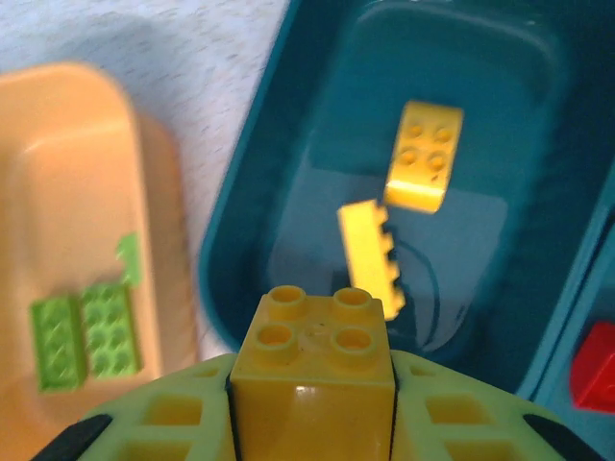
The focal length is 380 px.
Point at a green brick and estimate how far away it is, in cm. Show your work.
Location: (59, 343)
Opposite edges: (54, 299), (63, 390)
Apparent size = sqrt((63 - 54)^2 + (390 - 299)^2) = 91 px
True size ≈ 6.3 cm
Depth = focal length * true size / apparent size = 380 * 6.3 / 91 = 26.3 cm
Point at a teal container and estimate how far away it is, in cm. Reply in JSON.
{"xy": [494, 266], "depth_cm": 21.9}
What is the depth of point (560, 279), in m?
0.164
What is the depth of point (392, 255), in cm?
23.1
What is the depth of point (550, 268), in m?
0.176
